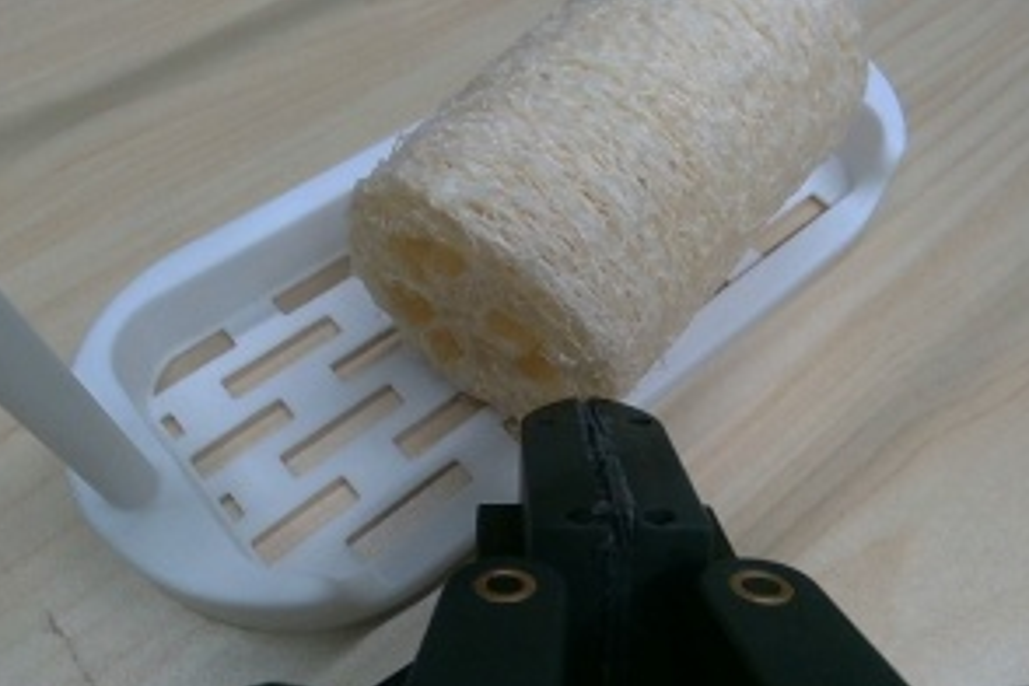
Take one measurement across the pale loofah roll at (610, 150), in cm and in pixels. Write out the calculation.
Real span ≈ 4.5 cm
Endpoints: (513, 52), (728, 268)
Apparent span = √((728 − 513)² + (268 − 52)²) = 305 px
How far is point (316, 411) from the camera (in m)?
0.13
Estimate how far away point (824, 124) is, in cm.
12.5
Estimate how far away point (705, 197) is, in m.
0.11
